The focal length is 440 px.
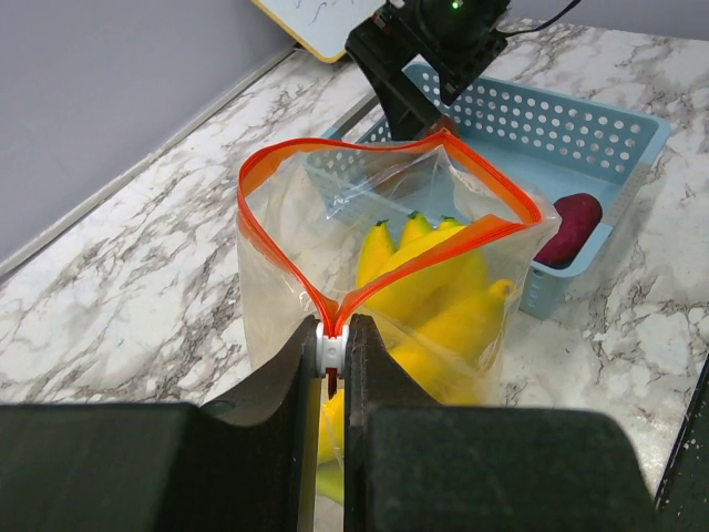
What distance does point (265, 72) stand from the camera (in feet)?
2.463

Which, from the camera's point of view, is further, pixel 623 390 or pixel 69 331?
pixel 69 331

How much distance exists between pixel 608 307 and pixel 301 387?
37.8 centimetres

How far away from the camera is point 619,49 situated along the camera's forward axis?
0.600 m

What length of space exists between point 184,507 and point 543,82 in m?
0.677

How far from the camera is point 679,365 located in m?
0.343

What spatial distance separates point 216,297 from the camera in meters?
0.474

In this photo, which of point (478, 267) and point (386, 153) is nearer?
point (478, 267)

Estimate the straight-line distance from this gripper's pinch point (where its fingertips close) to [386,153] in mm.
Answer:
127

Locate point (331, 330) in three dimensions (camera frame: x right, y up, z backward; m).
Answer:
(-0.008, -0.017, -0.129)

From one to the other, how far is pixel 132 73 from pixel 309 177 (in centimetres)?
55.7

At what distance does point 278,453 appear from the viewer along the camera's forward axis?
0.046 m

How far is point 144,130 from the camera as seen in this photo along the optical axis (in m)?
0.662

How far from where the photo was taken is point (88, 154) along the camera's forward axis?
614 millimetres

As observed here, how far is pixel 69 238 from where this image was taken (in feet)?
1.915

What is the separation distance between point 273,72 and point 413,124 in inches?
17.86

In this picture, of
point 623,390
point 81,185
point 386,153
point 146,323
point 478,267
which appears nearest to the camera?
point 478,267

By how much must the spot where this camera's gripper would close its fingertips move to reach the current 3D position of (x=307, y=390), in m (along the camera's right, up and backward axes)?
(-0.003, -0.004, 0.065)

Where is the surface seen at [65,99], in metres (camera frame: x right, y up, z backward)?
(-0.386, 0.228, -0.566)

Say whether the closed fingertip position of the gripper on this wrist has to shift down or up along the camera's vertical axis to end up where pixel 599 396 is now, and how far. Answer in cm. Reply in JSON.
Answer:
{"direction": "down", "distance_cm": 8.0}

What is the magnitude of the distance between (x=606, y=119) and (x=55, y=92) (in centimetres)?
65.2

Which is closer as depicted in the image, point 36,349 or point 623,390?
point 623,390

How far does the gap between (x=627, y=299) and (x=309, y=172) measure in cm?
32.4

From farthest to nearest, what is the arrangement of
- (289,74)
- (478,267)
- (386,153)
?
(289,74)
(386,153)
(478,267)

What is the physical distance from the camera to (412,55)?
0.368 m

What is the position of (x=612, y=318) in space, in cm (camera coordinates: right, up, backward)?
(22.1, -4.1, -37.6)

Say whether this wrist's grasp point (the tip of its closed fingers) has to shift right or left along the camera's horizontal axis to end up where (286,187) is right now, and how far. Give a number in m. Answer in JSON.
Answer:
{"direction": "left", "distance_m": 0.026}
